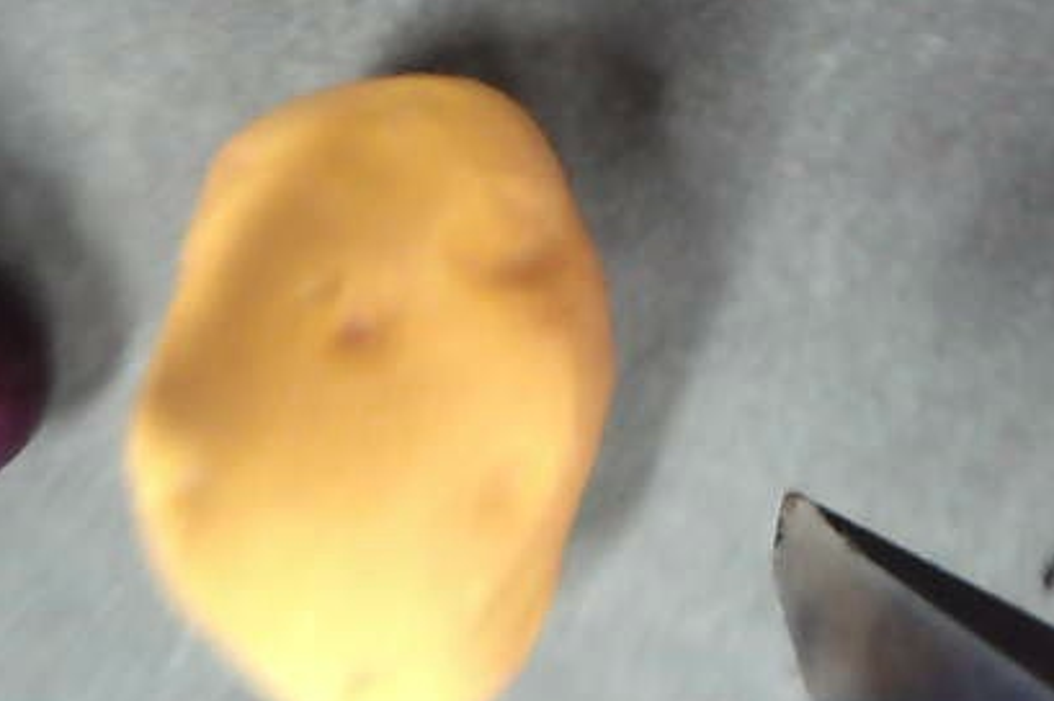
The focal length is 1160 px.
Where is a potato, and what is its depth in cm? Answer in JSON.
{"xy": [377, 398], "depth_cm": 13.9}
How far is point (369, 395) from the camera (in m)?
0.139
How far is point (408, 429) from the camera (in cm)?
13.9
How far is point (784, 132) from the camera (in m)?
0.177
